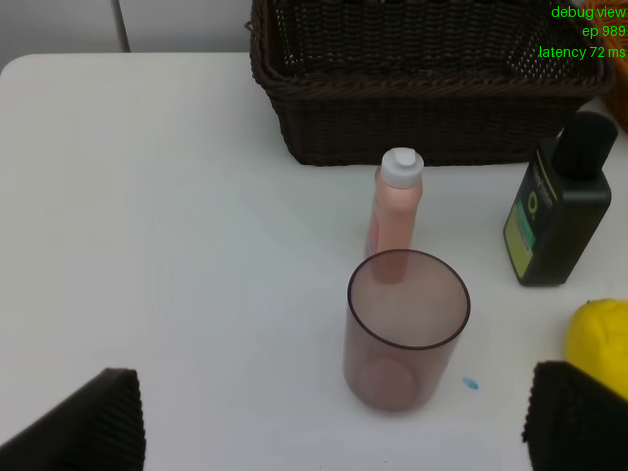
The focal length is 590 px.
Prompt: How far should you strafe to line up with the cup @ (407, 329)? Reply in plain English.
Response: Should be 2.1 inches to the right.

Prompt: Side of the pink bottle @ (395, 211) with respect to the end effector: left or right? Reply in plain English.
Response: I'd say right.

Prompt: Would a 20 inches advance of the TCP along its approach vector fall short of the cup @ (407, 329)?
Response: No.

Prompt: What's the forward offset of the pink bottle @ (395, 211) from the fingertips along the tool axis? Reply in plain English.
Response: Roughly 10.8 inches ahead of the tips.

